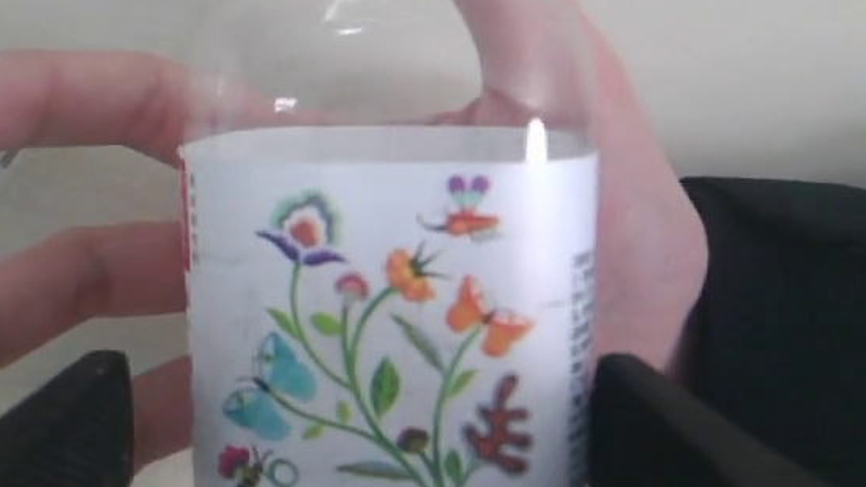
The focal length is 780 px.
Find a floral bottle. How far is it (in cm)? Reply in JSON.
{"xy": [390, 164], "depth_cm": 9.0}
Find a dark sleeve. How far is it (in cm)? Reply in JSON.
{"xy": [780, 319], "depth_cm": 15.3}
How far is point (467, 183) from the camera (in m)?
0.09
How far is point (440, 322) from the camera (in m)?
0.09
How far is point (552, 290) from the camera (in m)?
0.10
